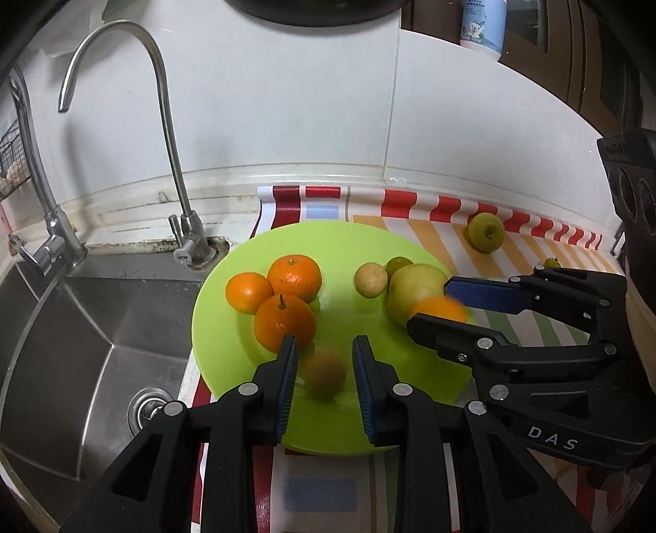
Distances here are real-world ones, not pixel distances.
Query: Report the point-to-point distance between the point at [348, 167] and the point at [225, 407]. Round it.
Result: 29 cm
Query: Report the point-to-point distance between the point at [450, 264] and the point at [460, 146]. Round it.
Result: 16 cm
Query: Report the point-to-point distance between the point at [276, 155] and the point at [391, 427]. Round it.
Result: 30 cm
